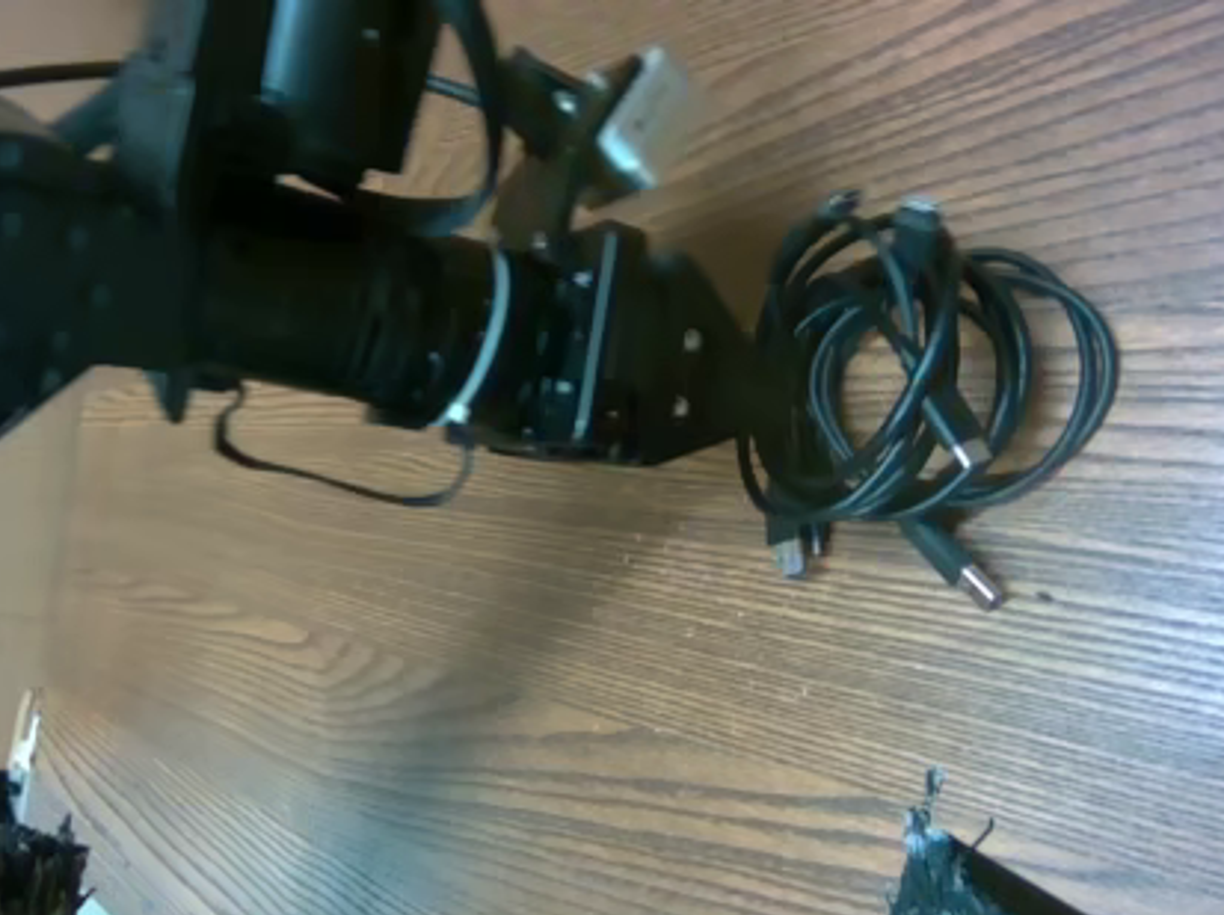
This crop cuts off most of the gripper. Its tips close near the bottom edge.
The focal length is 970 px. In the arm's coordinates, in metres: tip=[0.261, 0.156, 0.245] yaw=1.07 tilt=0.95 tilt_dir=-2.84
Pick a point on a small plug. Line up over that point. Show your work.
Small plug: pixel (955, 567)
Going straight down, the gripper lands at: (1133, 766)
Error right in the image: about -0.043 m
Error up in the image: about 0.061 m
Image right, in the arm's axes = (cos(yaw), sin(yaw)) = (cos(1.07), sin(1.07)) = (0.480, 0.877)
Image up, in the arm's axes = (-sin(yaw), cos(yaw)) = (-0.877, 0.480)
Move = error right * image right + error up * image up = -0.043 * (0.480, 0.877) + 0.061 * (-0.877, 0.480) = (-0.074, -0.008) m
Goal = tip + move = (0.261, 0.156) + (-0.074, -0.008) = (0.187, 0.148) m
Length of the move = sqrt((-0.074)^2 + (-0.008)^2) = 0.074 m
Lined up to begin with (within 0.02 m)? 0.074 >= 0.02, so no
